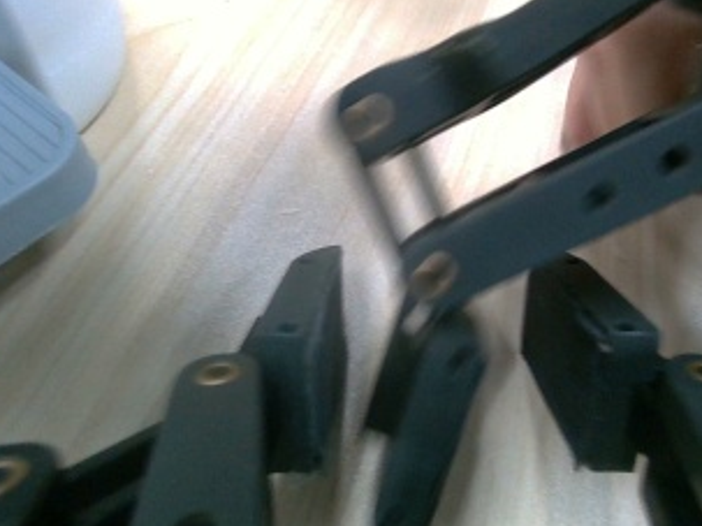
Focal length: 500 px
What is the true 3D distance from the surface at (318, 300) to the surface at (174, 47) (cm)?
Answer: 11.3 centimetres.
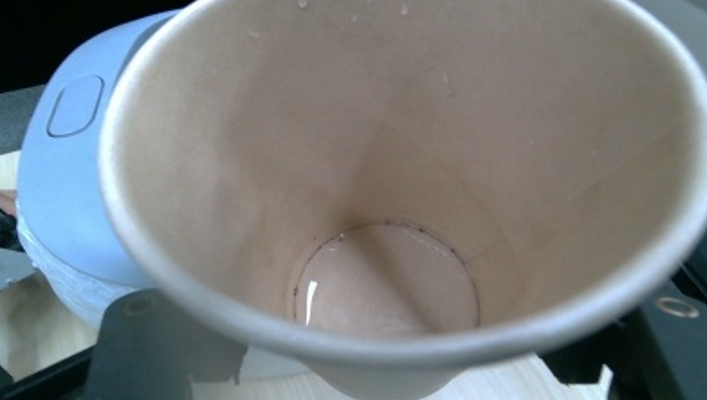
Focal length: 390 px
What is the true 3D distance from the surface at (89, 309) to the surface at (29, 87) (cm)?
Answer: 166.0 centimetres.
